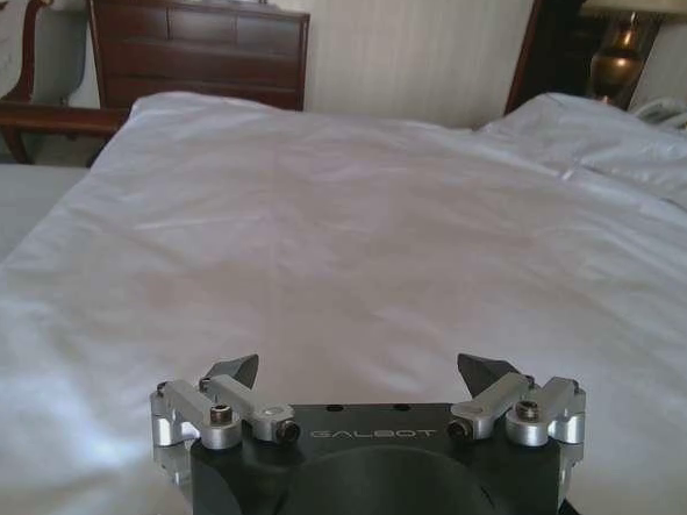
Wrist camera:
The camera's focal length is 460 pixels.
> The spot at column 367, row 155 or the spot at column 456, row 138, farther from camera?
the spot at column 456, row 138
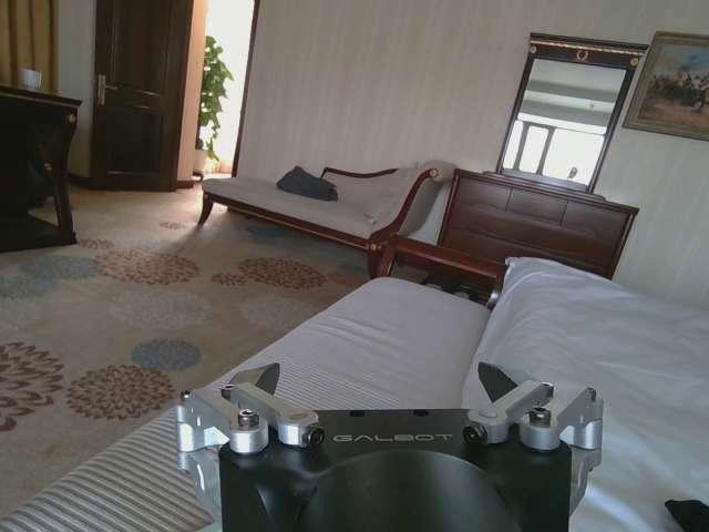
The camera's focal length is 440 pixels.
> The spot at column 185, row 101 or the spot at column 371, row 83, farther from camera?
the spot at column 185, row 101
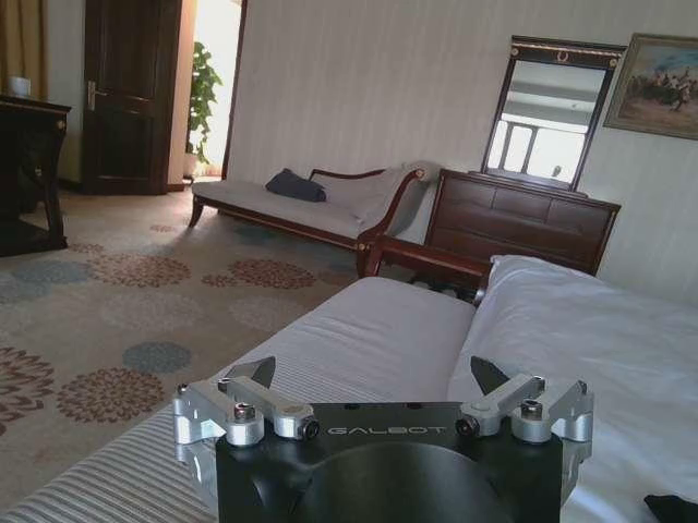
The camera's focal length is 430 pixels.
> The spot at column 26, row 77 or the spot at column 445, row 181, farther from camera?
the spot at column 26, row 77
